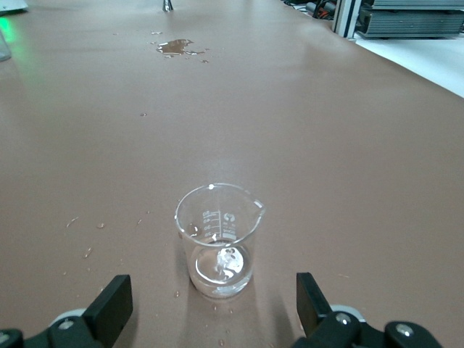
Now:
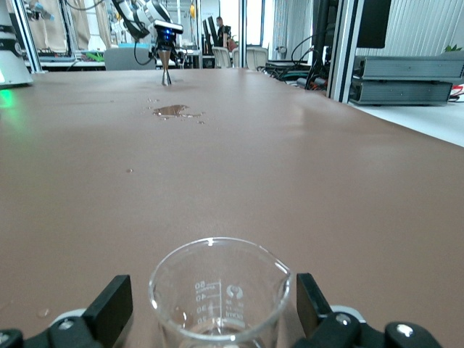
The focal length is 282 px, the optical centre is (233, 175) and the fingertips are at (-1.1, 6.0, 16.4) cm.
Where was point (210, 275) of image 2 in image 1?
[212, 207]
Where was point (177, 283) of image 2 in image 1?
[191, 213]
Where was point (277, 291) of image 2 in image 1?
[254, 218]
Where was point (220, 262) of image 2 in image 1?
[219, 199]
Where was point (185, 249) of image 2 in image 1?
[195, 192]
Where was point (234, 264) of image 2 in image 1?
[228, 201]
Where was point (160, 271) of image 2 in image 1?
[180, 207]
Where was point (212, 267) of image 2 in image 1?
[214, 202]
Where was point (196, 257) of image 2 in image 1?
[203, 196]
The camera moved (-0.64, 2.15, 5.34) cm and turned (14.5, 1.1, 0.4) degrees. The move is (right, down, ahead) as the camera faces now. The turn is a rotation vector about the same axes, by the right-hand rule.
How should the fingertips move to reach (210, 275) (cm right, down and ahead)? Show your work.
Same point in image 1: (212, 207)
Lens distortion: small
With the camera's turn undone = (212, 207) rotated by (-14.5, -1.1, -0.4) degrees = (205, 283)
Shift in y = 283 − 275 = 8 px, too small to triangulate
Depth by eye ≈ 17.4 cm
Right of the camera = (x − centre x) × depth / focal length = (210 − 233) × 17.4 / 282 = -1.4 cm
Down from the camera = (y − centre y) × depth / focal length = (275 − 175) × 17.4 / 282 = 6.2 cm
From the fingertips = (right, down, depth) − fingertips = (-1.4, 6.2, 17.4) − (-1.1, 6.0, 16.4) = (-0.3, 0.2, 1.0) cm
Would the fingertips close on that exact spot? maybe
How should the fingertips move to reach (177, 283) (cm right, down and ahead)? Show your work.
Same point in image 1: (191, 213)
Lens distortion: small
With the camera's turn undone = (191, 213) rotated by (-14.5, -1.1, -0.4) degrees = (183, 291)
Shift in y = 291 − 283 = 8 px, too small to triangulate
Depth by eye ≈ 16.8 cm
Right of the camera = (x − centre x) × depth / focal length = (177 − 233) × 16.8 / 282 = -3.3 cm
Down from the camera = (y − centre y) × depth / focal length = (283 − 175) × 16.8 / 282 = 6.4 cm
From the fingertips = (right, down, depth) − fingertips = (-3.3, 6.4, 16.8) − (-1.1, 6.0, 16.4) = (-2.2, 0.4, 0.4) cm
Would the fingertips close on that exact spot? maybe
